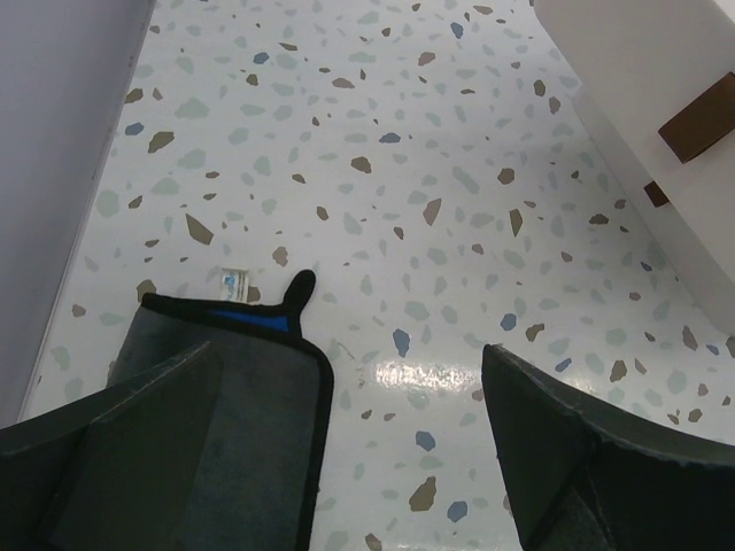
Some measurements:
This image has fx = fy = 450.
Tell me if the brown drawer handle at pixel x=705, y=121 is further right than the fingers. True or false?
true
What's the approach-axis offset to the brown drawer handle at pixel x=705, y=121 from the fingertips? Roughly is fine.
10 cm.
